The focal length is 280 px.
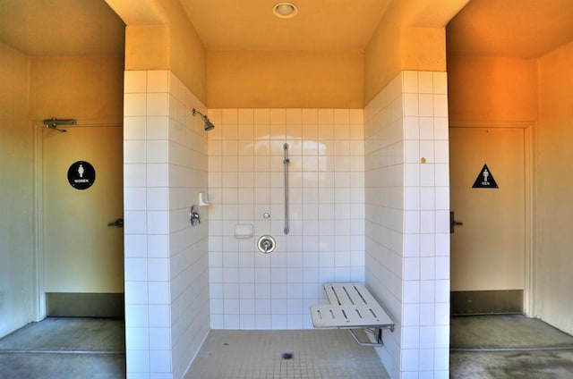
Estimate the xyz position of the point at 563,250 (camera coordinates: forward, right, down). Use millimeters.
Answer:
(2496, 2467, 546)

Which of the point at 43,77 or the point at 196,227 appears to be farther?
the point at 43,77

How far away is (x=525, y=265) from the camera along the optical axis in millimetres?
2809

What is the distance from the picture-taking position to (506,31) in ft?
7.34

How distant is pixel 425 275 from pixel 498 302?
1795mm

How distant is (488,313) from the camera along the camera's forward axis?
2822 mm

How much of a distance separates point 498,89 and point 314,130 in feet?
6.10

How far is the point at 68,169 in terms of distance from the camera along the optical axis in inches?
109

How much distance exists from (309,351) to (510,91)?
3033 mm

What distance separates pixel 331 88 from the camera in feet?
8.35

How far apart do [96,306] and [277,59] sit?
2.97 metres

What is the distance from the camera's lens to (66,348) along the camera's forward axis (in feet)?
7.41

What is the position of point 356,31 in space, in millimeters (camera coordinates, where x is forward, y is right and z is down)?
(2221, 557, -1252)

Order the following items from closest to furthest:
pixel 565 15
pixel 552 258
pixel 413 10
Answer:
pixel 413 10 < pixel 565 15 < pixel 552 258

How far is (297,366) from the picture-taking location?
2.00 meters

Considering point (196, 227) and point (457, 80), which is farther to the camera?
point (457, 80)

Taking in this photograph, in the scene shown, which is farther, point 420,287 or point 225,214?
point 225,214

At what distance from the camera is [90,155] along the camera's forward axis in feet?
9.16

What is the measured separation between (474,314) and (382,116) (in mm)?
2279

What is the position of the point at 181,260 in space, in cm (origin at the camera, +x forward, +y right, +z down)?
(189, -71, 48)

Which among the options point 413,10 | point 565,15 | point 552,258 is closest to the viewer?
point 413,10

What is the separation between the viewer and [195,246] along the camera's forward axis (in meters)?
2.19

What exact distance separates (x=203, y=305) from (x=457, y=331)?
2.26 m
